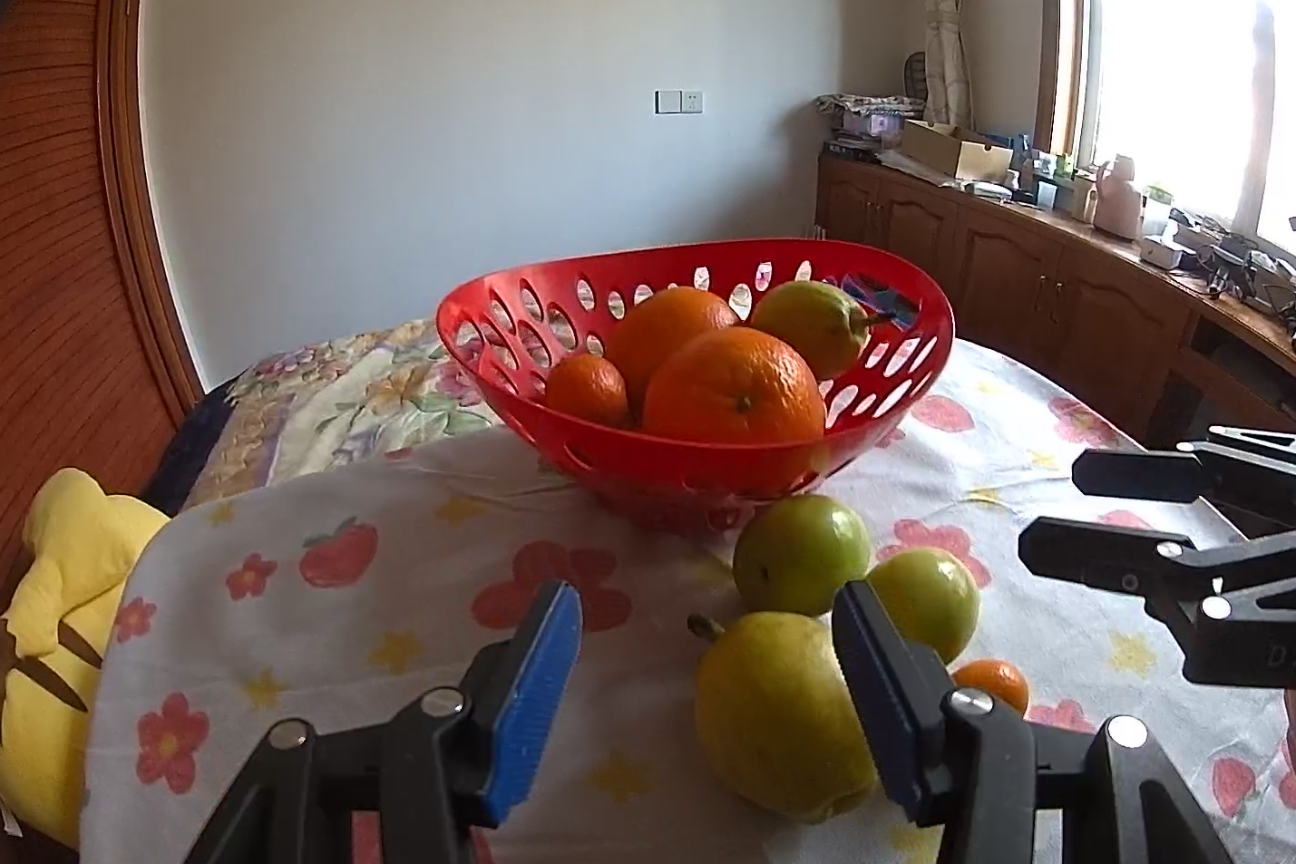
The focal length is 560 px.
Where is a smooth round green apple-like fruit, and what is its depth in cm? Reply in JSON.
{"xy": [805, 546], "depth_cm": 19.9}
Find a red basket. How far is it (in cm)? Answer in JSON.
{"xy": [509, 325], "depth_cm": 29.1}
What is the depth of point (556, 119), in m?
1.57
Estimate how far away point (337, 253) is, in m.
1.51
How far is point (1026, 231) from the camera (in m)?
1.22
